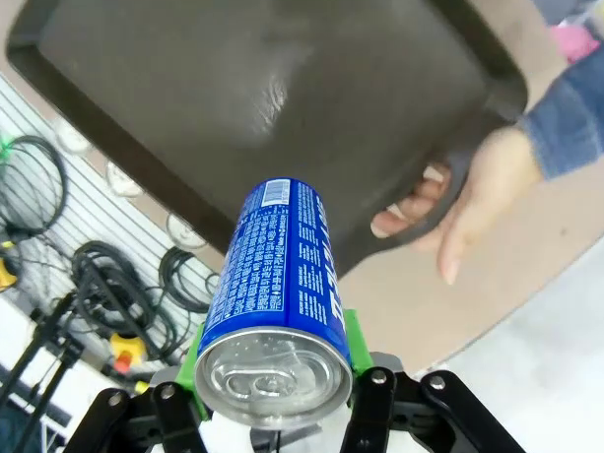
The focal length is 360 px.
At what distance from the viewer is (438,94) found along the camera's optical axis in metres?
0.290

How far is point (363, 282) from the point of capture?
537mm

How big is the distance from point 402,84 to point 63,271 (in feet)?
2.672

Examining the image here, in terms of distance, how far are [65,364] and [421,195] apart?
3.123ft

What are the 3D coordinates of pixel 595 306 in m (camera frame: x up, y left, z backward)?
(-0.356, -1.338, -1.217)

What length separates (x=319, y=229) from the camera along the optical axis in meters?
0.163

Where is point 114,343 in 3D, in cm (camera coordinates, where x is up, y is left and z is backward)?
(-27.3, 44.6, -74.3)

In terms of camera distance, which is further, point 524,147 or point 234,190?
point 234,190

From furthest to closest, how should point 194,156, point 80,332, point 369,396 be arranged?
point 80,332 > point 194,156 > point 369,396

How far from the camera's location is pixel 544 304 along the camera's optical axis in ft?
4.895

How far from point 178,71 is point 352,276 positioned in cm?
37.8

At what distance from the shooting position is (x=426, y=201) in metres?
0.284

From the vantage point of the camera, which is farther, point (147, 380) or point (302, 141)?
point (147, 380)

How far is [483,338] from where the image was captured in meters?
1.678

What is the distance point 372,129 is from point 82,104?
0.263 metres

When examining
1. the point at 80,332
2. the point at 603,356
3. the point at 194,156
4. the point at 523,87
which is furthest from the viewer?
the point at 603,356

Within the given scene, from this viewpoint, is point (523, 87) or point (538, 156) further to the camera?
point (523, 87)

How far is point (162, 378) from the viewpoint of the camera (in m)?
0.105

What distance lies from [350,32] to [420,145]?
0.393 feet

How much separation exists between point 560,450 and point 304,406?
4.637 feet

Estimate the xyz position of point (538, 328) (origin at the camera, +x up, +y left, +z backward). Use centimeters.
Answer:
(-48.9, -114.9, -143.4)

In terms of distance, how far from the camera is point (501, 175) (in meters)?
0.219

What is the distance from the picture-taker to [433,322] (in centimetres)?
57.0
